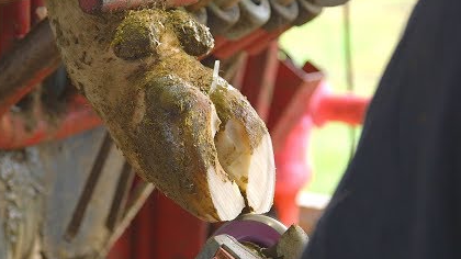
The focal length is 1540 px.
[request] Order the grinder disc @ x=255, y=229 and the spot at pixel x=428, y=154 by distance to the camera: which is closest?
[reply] the spot at pixel x=428, y=154
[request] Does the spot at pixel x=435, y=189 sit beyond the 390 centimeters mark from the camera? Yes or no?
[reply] no
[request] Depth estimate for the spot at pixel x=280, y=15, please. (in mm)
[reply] 2858 millimeters
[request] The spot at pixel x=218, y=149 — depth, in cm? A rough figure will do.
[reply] 225 centimeters
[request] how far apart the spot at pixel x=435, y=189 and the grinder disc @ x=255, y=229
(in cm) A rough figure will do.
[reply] 69 centimeters
